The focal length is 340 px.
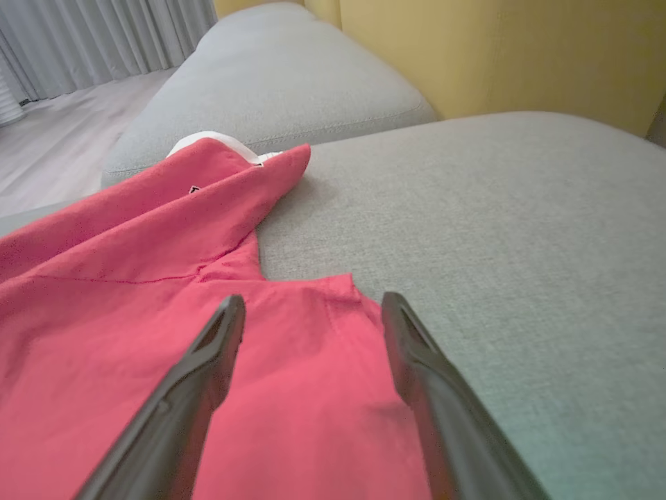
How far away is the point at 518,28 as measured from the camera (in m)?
0.449

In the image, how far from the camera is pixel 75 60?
290.3 cm

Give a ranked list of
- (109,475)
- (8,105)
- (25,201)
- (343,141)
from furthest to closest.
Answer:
1. (8,105)
2. (25,201)
3. (343,141)
4. (109,475)

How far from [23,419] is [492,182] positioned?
31.9 centimetres

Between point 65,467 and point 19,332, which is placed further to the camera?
point 19,332

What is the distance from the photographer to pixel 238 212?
0.226 m

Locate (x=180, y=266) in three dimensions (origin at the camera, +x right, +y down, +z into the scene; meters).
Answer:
(-0.090, 0.010, 0.198)

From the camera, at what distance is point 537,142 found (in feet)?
1.090

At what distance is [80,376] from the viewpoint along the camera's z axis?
0.146 metres

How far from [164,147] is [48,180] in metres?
1.350

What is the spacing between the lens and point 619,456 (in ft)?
0.411

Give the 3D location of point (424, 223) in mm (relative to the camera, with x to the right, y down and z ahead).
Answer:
(61, -17, 237)

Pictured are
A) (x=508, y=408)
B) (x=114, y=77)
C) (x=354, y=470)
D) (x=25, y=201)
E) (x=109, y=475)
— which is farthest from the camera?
(x=114, y=77)

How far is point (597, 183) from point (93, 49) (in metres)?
3.853

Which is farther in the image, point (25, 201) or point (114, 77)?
point (114, 77)

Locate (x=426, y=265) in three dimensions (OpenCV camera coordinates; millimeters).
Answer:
(55, 9, 205)

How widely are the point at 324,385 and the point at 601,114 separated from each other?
0.602m

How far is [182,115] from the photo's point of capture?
57.9 centimetres

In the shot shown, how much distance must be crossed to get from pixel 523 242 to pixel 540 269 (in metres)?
0.024

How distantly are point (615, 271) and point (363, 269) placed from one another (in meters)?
0.137

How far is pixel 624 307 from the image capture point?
0.572ft

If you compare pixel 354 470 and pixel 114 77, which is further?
pixel 114 77

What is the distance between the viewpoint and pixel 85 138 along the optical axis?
1819 mm
